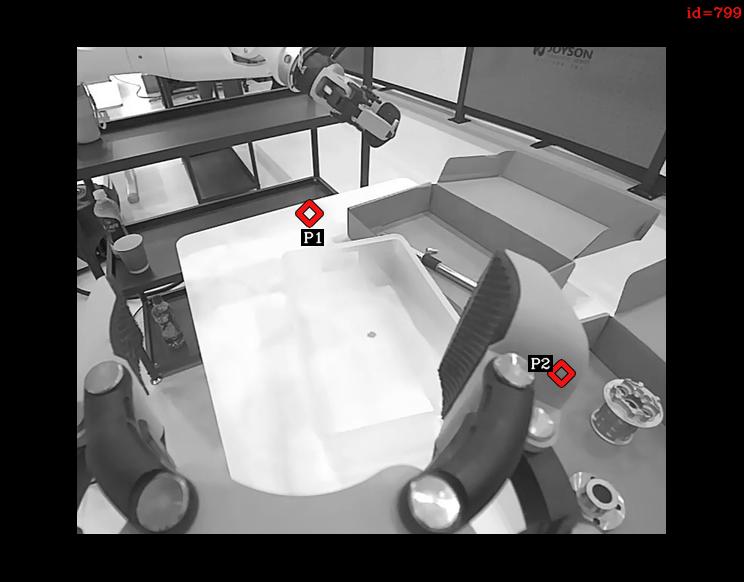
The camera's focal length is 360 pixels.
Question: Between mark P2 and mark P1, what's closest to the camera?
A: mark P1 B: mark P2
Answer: B

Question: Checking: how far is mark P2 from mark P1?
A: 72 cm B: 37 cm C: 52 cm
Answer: A

